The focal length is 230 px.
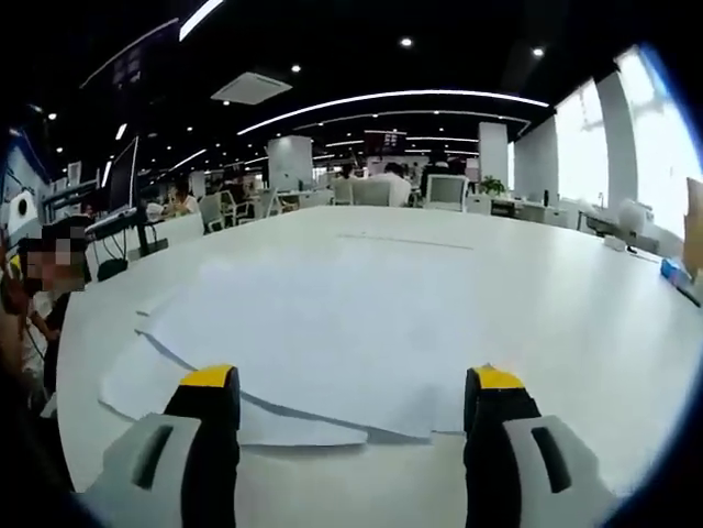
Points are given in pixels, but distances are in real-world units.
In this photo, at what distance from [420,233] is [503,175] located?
5.679m

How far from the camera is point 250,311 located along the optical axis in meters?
0.217

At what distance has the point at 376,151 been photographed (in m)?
2.835

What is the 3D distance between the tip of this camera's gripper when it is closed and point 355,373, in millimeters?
22

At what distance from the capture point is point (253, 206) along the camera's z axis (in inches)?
160.94

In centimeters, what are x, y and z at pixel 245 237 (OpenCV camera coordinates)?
(-28.3, -8.1, 56.7)

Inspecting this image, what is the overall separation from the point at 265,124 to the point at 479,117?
16.865 feet

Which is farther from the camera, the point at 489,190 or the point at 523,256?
the point at 489,190

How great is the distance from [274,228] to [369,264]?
1.382 feet

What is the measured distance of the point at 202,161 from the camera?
4613mm

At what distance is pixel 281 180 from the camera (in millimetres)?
5110

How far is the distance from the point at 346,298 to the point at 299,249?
21.5 cm

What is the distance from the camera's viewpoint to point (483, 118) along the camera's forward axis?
4060mm

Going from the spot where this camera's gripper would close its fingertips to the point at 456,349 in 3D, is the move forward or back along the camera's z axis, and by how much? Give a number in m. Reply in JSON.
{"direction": "forward", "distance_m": 0.027}

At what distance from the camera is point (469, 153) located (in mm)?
5232

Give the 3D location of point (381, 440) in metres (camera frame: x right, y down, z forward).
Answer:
(0.015, 0.088, 0.093)

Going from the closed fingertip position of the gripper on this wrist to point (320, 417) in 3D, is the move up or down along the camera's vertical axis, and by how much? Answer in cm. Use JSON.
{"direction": "down", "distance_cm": 2.7}

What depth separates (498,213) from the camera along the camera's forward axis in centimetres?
270.1

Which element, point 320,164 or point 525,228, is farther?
point 320,164

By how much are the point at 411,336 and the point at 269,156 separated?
229.28 inches

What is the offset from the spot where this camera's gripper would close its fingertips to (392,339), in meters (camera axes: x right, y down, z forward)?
(0.021, 0.001, 0.046)

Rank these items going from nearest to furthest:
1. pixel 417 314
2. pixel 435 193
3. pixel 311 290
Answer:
1. pixel 417 314
2. pixel 311 290
3. pixel 435 193

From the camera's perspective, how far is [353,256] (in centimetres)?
37.0

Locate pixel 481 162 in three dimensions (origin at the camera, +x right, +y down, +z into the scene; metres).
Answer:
(3.103, -2.516, 4.490)

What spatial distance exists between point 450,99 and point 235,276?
5465 mm

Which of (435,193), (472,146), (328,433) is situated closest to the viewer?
(328,433)

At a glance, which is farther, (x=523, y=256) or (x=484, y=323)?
(x=523, y=256)
